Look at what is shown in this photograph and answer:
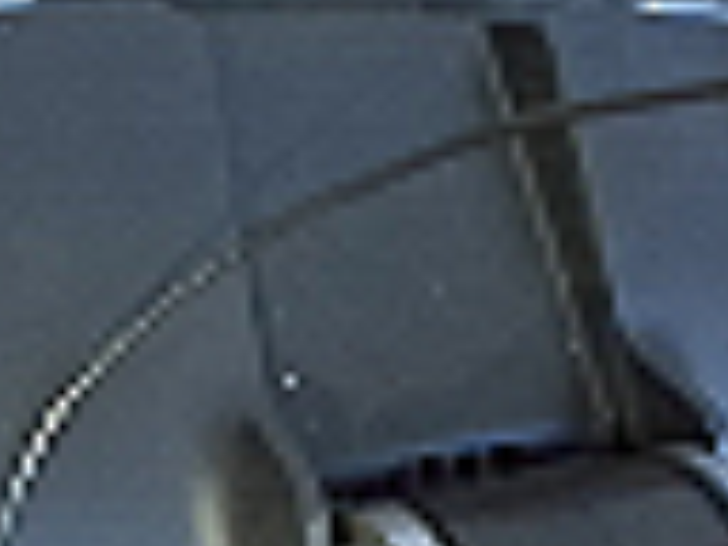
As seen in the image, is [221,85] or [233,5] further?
[233,5]

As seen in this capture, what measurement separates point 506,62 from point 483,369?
178 mm

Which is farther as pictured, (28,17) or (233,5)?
(233,5)

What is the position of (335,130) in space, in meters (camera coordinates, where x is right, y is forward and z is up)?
(-0.015, 0.535, 0.074)

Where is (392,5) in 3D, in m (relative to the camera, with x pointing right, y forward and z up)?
(0.022, 0.821, 0.215)

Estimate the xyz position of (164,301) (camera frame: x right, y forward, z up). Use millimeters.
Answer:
(-85, 435, -12)

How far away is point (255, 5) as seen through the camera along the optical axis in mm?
771

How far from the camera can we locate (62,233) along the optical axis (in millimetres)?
425

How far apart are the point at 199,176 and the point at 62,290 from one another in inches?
3.17

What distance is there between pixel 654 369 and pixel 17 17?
0.349m

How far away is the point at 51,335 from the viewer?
1.356ft

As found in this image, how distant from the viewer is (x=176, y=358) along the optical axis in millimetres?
432

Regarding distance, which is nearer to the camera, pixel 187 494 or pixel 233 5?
pixel 187 494

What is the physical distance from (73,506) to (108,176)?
5.50 inches

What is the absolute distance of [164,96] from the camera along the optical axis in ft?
1.507

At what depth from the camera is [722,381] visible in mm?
543

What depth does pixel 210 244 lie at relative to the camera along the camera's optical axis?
451 mm

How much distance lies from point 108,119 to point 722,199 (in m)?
0.340

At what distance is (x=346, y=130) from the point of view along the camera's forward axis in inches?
21.15

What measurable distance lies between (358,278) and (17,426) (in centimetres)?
18.2

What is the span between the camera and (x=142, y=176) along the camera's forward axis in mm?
446
